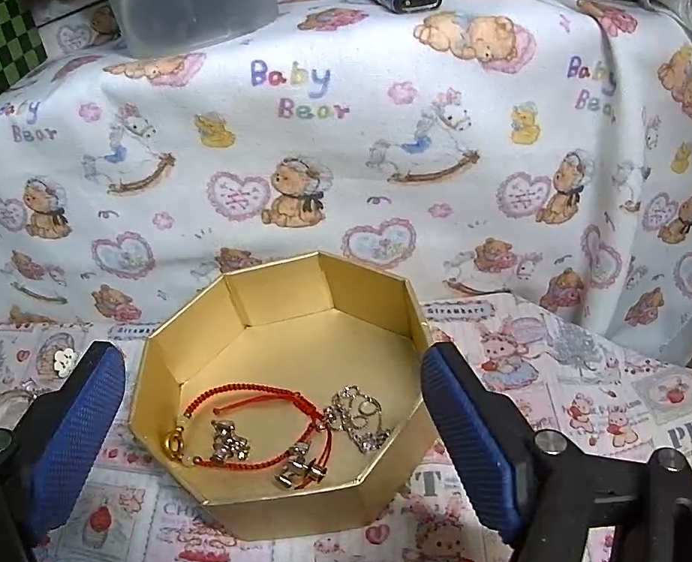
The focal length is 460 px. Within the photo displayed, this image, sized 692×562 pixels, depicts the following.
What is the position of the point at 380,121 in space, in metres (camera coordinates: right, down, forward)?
(0.015, -0.061, 0.170)

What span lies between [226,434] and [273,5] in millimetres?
191

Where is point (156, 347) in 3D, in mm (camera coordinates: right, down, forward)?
(-84, 32, 193)

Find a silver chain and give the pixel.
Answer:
(360, 419)

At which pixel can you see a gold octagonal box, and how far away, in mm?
(296, 498), 130 mm

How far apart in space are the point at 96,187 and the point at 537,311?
23.3 cm

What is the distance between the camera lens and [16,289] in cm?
23.9

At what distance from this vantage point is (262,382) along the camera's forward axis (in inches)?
8.37

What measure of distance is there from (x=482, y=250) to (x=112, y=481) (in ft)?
0.684

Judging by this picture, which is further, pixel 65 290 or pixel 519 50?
pixel 65 290

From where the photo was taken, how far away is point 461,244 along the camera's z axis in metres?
0.225

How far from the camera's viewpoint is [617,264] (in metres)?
0.201

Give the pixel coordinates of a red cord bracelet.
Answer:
[251, 416]

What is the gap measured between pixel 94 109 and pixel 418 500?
0.205 metres

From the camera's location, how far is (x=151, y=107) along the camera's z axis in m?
0.166

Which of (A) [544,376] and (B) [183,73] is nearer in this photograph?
(B) [183,73]

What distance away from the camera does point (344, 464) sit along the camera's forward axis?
0.568ft

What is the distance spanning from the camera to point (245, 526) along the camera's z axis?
14.3cm

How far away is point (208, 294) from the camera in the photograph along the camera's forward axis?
21.2cm

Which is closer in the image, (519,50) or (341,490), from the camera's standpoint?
(341,490)
